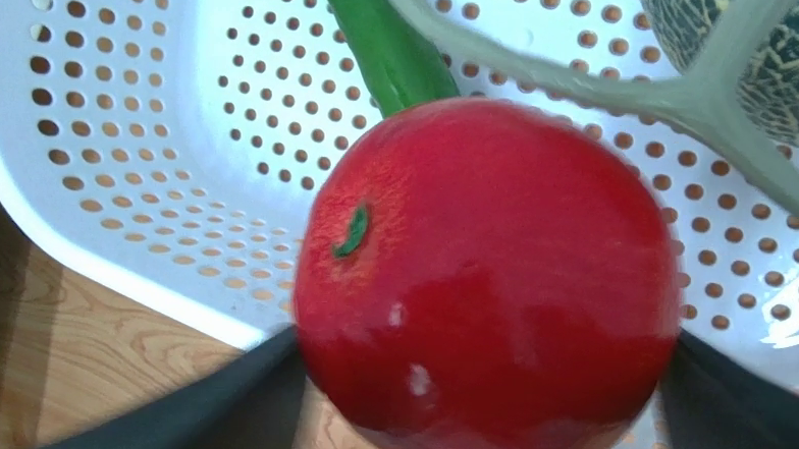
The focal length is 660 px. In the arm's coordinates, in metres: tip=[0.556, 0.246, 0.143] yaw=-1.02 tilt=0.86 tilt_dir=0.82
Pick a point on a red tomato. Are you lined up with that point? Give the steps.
Red tomato: pixel (488, 326)
Spot straight below the gripper: (479, 337)
Error right in the picture: about 0.016 m
Error up in the picture: about 0.010 m
Picture right, in the arm's axes = (cos(yaw), sin(yaw)) = (cos(-1.02), sin(-1.02)) = (0.523, -0.852)
Picture up, in the arm's axes = (-sin(yaw), cos(yaw)) = (0.852, 0.523)
Move = error right * picture right + error up * picture up = 0.016 * (0.523, -0.852) + 0.010 * (0.852, 0.523) = (0.017, -0.008) m
New position = tip + move = (0.556, 0.246) + (0.017, -0.008) = (0.573, 0.238) m
Length of the move = sqrt(0.017^2 + (-0.008)^2) = 0.019 m
Lined up (within 0.02 m)? 0.019 < 0.02, so yes
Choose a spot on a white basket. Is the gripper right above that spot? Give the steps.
White basket: pixel (167, 99)
Spot straight below the gripper: (479, 337)
Error right in the picture: about -0.175 m
Error up in the picture: about 0.080 m
Picture right, in the arm's axes = (cos(yaw), sin(yaw)) = (cos(-1.02), sin(-1.02)) = (0.523, -0.852)
Picture up, in the arm's axes = (-sin(yaw), cos(yaw)) = (0.852, 0.523)
Move = error right * picture right + error up * picture up = -0.175 * (0.523, -0.852) + 0.080 * (0.852, 0.523) = (-0.023, 0.191) m
New position = tip + move = (0.556, 0.246) + (-0.023, 0.191) = (0.533, 0.437) m
Length of the move = sqrt((-0.023)^2 + 0.191^2) = 0.192 m
Lined up (within 0.02 m)? 0.192 >= 0.02, so no
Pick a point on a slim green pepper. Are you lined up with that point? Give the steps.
Slim green pepper: pixel (403, 66)
Spot straight below the gripper: (479, 337)
Error right in the picture: about -0.050 m
Error up in the picture: about 0.080 m
Picture right, in the arm's axes = (cos(yaw), sin(yaw)) = (cos(-1.02), sin(-1.02)) = (0.523, -0.852)
Picture up, in the arm's axes = (-sin(yaw), cos(yaw)) = (0.852, 0.523)
Move = error right * picture right + error up * picture up = -0.050 * (0.523, -0.852) + 0.080 * (0.852, 0.523) = (0.042, 0.084) m
New position = tip + move = (0.556, 0.246) + (0.042, 0.084) = (0.598, 0.330) m
Length of the move = sqrt(0.042^2 + 0.084^2) = 0.094 m
Lined up (within 0.02 m)? 0.094 >= 0.02, so no
